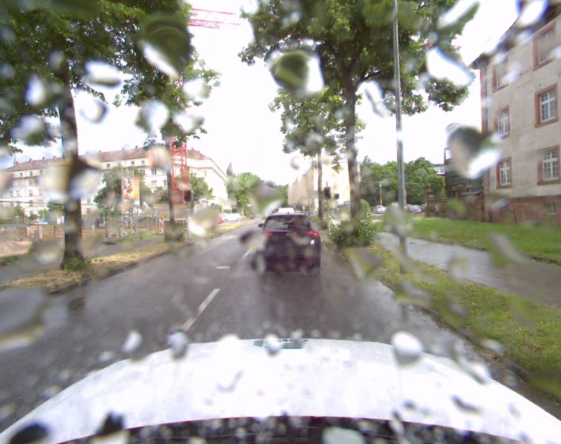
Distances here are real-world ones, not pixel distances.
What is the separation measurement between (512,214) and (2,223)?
77.2 m

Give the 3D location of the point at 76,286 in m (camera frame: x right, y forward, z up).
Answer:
(-4.82, 7.96, -1.49)

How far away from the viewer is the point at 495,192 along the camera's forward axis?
2387 centimetres

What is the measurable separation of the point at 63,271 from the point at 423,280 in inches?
331

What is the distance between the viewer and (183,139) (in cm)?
1637

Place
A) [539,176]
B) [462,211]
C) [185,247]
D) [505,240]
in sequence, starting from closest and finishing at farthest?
1. [505,240]
2. [185,247]
3. [539,176]
4. [462,211]

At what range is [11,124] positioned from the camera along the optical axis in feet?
23.0

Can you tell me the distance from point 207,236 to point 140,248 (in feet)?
28.4

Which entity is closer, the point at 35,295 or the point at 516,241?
the point at 35,295

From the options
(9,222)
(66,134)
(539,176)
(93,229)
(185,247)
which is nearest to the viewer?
(66,134)

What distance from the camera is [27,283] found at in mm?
7389

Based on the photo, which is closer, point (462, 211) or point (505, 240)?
point (505, 240)

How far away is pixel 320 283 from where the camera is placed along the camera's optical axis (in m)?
8.65

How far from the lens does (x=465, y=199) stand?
27401 mm

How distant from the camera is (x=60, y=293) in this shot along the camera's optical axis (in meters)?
7.27

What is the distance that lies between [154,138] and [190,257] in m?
6.46

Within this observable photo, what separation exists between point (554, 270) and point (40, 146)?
13.8 meters

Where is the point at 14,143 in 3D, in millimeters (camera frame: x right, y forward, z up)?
(-6365, 7941, 1841)

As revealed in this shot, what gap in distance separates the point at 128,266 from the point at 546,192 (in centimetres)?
2189

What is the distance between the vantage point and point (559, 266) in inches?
296

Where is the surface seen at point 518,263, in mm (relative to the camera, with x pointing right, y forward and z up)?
(5750, 8289, -977)

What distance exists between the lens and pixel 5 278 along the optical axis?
27.1ft

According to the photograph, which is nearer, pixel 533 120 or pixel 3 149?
pixel 3 149
